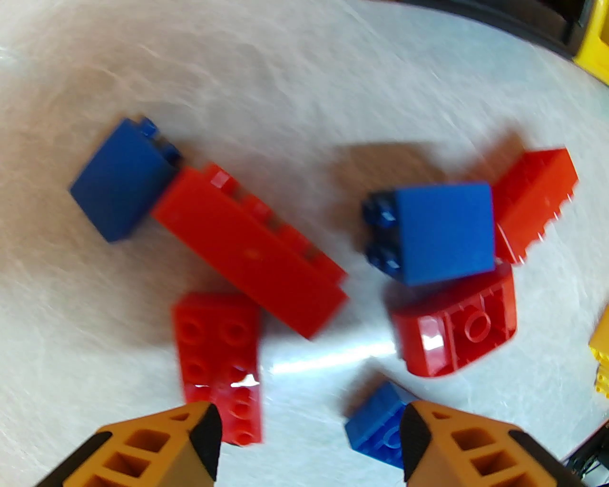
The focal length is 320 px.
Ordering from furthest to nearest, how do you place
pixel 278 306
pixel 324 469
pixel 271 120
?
pixel 324 469 → pixel 271 120 → pixel 278 306

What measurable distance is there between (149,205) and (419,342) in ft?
0.387

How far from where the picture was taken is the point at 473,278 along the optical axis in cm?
12.8

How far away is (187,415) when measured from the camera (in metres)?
0.077

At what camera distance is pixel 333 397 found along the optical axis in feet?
0.455

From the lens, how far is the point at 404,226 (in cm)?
9.7

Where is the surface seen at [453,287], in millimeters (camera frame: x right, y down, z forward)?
(66, 14, 130)

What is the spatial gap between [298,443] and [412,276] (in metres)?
0.105

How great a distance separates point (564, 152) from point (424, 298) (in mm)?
98

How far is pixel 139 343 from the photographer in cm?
12.6

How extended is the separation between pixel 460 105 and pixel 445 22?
0.050 meters

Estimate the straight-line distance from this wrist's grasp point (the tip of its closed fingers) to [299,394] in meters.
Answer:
0.048

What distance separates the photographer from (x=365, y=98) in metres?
0.119

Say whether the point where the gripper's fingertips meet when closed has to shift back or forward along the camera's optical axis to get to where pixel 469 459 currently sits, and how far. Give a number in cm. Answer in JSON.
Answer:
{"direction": "back", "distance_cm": 3.7}

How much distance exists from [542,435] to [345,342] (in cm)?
21.7

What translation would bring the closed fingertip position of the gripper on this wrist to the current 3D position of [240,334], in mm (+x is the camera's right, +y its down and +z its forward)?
(-17, -19, 16)

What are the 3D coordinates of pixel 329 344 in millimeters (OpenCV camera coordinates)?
(11, 38, 134)

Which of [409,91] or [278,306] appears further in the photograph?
[409,91]

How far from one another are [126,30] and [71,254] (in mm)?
110

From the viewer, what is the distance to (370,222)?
0.388ft

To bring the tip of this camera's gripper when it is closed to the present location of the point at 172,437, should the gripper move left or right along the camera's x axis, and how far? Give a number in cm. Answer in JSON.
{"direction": "left", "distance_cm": 2.8}

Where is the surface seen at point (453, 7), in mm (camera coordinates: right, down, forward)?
(62, -104, 88)

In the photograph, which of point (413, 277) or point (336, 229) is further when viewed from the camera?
point (336, 229)

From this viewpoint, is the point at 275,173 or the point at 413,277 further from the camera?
the point at 275,173

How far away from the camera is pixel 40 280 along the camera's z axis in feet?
0.379

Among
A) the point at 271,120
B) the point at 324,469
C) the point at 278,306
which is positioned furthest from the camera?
the point at 324,469

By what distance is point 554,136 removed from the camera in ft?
0.427
